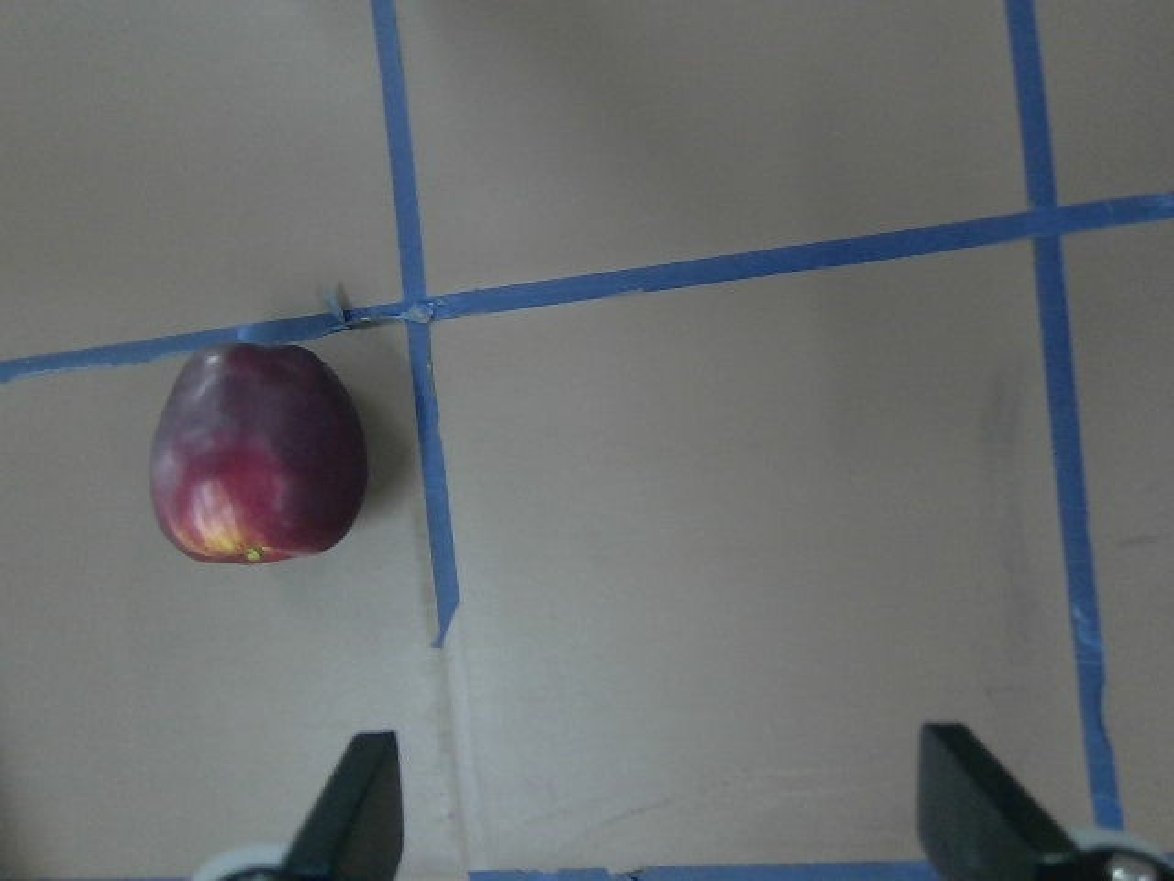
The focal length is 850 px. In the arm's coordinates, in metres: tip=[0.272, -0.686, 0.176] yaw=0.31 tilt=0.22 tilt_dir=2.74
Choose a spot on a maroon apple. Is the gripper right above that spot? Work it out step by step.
Maroon apple: at (259, 450)
Going straight down, the gripper lands at: (700, 601)
Offset right in the picture ≈ -0.149 m
Offset up in the picture ≈ 0.062 m
Picture right, in the arm's axes = (cos(yaw), sin(yaw)) = (cos(0.31), sin(0.31)) = (0.952, 0.305)
Picture up, in the arm's axes = (-sin(yaw), cos(yaw)) = (-0.305, 0.952)
Move = offset right * picture right + offset up * picture up = -0.149 * (0.952, 0.305) + 0.062 * (-0.305, 0.952) = (-0.161, 0.014) m
Target = tip + move = (0.272, -0.686) + (-0.161, 0.014) = (0.111, -0.672) m
Length of the move = sqrt((-0.161)^2 + 0.014^2) = 0.162 m
Lined up (within 0.02 m)? 0.162 >= 0.02, so no
